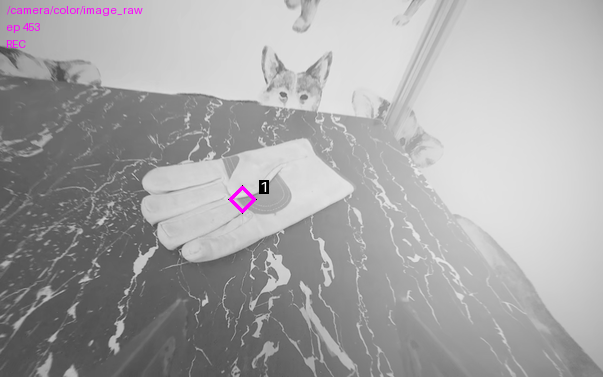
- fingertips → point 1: 17.3 cm
